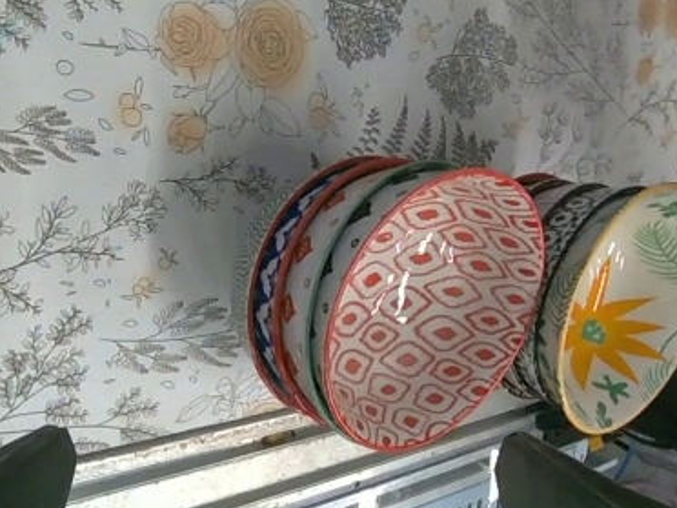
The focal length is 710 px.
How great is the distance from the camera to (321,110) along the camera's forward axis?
354mm

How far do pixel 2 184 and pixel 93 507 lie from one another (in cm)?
15.1

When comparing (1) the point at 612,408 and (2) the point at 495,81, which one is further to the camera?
(2) the point at 495,81

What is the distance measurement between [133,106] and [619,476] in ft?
0.812

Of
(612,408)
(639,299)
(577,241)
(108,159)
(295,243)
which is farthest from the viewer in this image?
(639,299)

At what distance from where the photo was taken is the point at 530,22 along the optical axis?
0.442 metres

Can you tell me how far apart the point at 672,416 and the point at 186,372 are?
1.236 feet

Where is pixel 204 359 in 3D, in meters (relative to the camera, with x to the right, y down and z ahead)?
(-0.065, 0.051, 0.336)

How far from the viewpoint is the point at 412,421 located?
11.95 inches

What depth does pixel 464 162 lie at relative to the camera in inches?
16.82

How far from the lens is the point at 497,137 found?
0.442 m

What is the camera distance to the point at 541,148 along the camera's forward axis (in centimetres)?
47.1

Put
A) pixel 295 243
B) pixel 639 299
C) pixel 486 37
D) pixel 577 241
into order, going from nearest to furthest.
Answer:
pixel 295 243
pixel 577 241
pixel 639 299
pixel 486 37

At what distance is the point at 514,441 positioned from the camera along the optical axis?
0.133 m

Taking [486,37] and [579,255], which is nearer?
[579,255]

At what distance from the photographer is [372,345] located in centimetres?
32.2

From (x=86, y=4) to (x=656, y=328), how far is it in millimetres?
319

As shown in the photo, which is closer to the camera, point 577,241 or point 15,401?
point 15,401

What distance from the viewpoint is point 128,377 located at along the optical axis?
31.1 cm

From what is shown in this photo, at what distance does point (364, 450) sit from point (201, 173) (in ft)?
0.655

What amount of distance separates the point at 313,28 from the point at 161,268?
13.4cm

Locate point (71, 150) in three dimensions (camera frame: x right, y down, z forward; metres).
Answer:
(-0.106, -0.041, 0.279)

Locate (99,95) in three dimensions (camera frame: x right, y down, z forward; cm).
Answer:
(-9.6, -6.3, 28.3)
